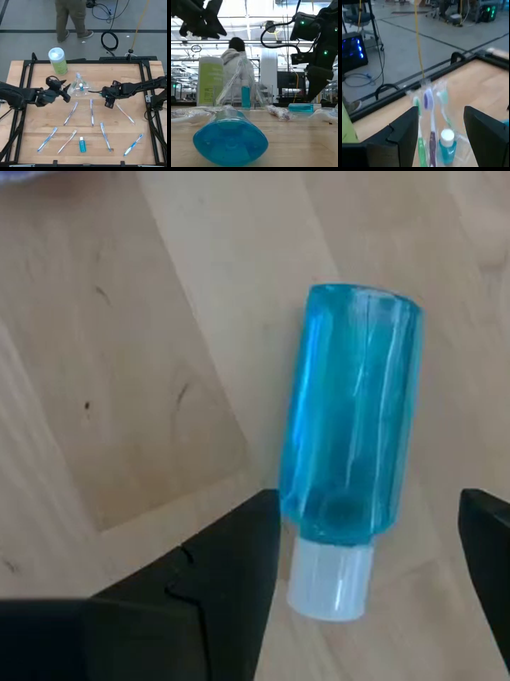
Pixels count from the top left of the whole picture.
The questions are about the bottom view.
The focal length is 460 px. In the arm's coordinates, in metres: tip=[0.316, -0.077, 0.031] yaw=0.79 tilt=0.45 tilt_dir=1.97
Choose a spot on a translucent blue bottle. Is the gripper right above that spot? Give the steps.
Translucent blue bottle: at (350, 437)
Spot straight below the gripper: (359, 502)
Offset right in the picture ≈ -0.003 m
Offset up in the picture ≈ 0.017 m
Picture right, in the arm's axes = (cos(yaw), sin(yaw)) = (cos(0.79), sin(0.79)) = (0.704, 0.710)
Picture up, in the arm's axes = (-sin(yaw), cos(yaw)) = (-0.710, 0.704)
Move = offset right × picture right + offset up × picture up = -0.003 × (0.704, 0.710) + 0.017 × (-0.710, 0.704) = (-0.014, 0.010) m
Target = tip + move = (0.316, -0.077) + (-0.014, 0.010) = (0.302, -0.067) m
Distance to move = √((-0.014)² + 0.010²) = 0.017 m
Lined up (within 0.02 m)? 0.017 < 0.02, so yes
